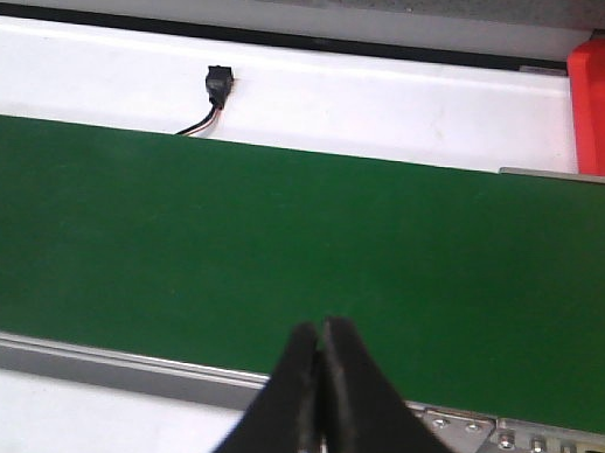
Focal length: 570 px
What's the 3D distance the spot at x=88, y=281 to the spot at x=221, y=253?
About 0.075 m
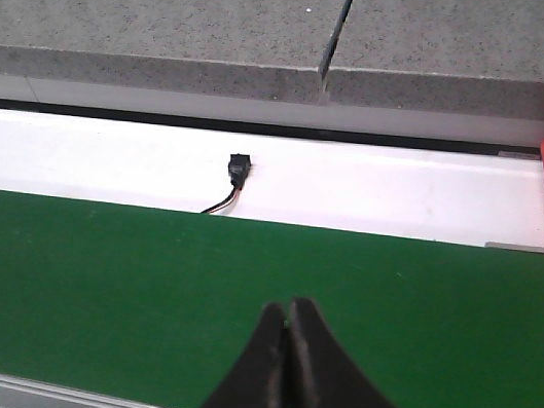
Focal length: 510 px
What's the 3D distance the spot at x=78, y=13 to the spot at x=160, y=369?
About 0.445 m
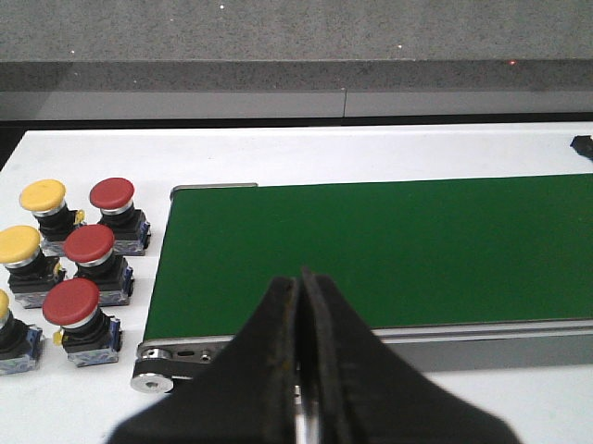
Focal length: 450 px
What's the 3D distance the spot at x=516, y=124 to the spot at x=454, y=143?
About 0.099 m
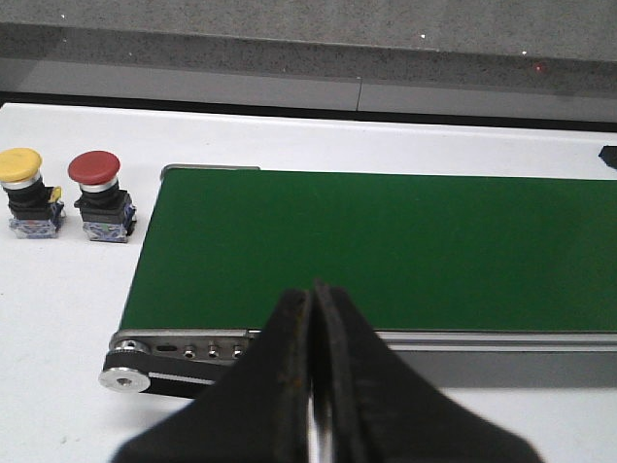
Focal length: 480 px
What's the 3D distance the spot at x=378, y=81 to the spot at x=17, y=306?
About 0.414 m
